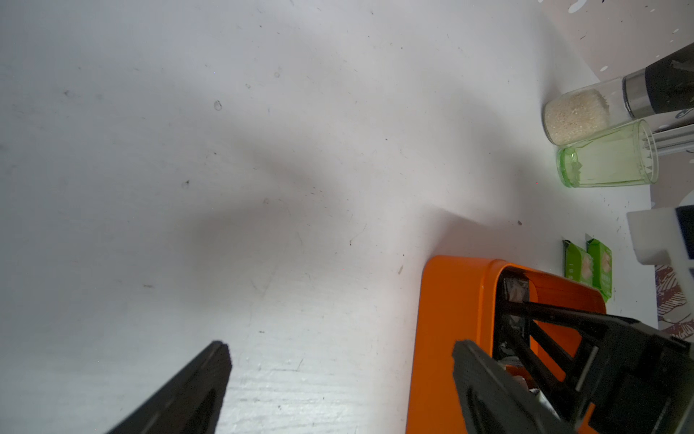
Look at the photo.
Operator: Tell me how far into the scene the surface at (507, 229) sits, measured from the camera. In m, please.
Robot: The surface at (507, 229) sits about 0.274m away.
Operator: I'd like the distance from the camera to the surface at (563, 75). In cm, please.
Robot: It's roughly 38.7cm from the lens.
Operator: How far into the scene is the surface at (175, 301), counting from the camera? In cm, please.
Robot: Estimated at 12.7cm.
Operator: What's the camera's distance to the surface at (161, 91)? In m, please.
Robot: Roughly 0.133m from the viewpoint.
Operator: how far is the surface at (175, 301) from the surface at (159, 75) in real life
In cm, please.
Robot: I'd say 11.5cm.
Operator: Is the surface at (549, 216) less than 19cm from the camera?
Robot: no
